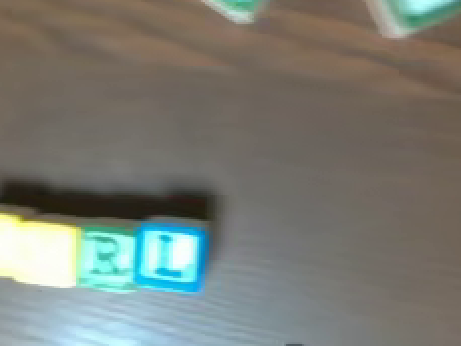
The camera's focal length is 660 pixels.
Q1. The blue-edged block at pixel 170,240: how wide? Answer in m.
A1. Best guess: 0.032 m.

